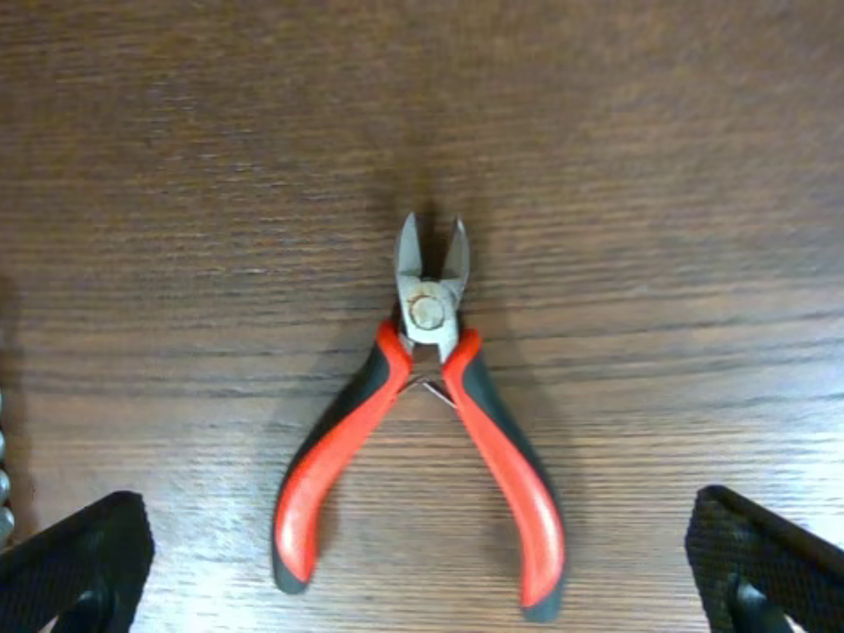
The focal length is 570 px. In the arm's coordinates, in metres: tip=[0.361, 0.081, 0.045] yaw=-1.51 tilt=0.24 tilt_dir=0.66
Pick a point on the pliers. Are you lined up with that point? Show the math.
Pliers: pixel (424, 324)
Going straight down, the gripper lands at: (445, 402)
Offset right in the image ~ -0.005 m
Offset up in the image ~ 0.021 m
Image right, in the arm's axes = (cos(yaw), sin(yaw)) = (cos(-1.51), sin(-1.51)) = (0.061, -0.998)
Image up, in the arm's axes = (-sin(yaw), cos(yaw)) = (0.998, 0.061)
Move = offset right * image right + offset up * image up = -0.005 * (0.061, -0.998) + 0.021 * (0.998, 0.061) = (0.021, 0.006) m
Target = tip + move = (0.361, 0.081) + (0.021, 0.006) = (0.382, 0.087) m
Distance to move = sqrt(0.021**2 + 0.006**2) = 0.022 m
Lined up (within 0.02 m)? 0.022 >= 0.02, so no
